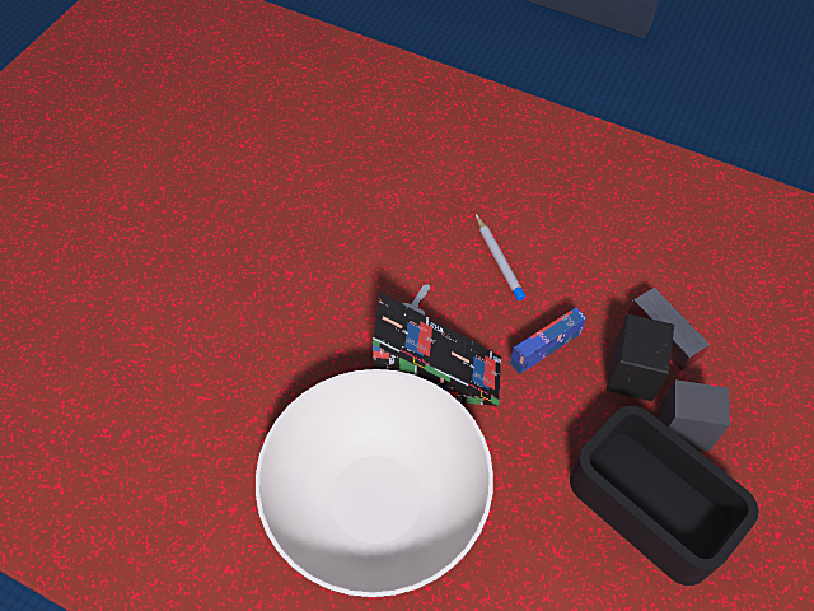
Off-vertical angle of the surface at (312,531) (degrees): 51
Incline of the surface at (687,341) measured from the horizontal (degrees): 1
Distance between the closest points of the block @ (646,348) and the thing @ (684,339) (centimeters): 0.6
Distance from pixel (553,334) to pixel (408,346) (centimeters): 13.2
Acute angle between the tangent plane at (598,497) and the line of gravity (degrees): 0
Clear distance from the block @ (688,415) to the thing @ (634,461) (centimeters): 0.8
